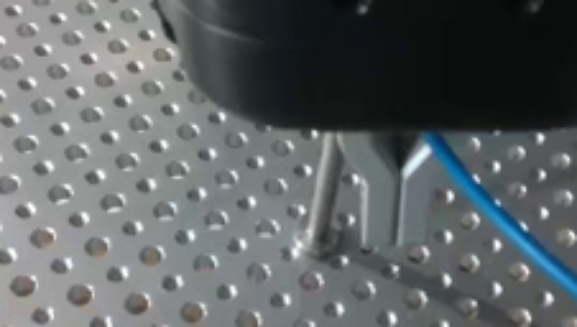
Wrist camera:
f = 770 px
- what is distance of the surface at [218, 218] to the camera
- 30.9 cm
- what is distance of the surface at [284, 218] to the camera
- 30.7 cm
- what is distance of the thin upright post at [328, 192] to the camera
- 27.3 cm
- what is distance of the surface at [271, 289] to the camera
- 28.9 cm
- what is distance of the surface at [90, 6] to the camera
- 36.9 cm
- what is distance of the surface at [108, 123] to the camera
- 32.8 cm
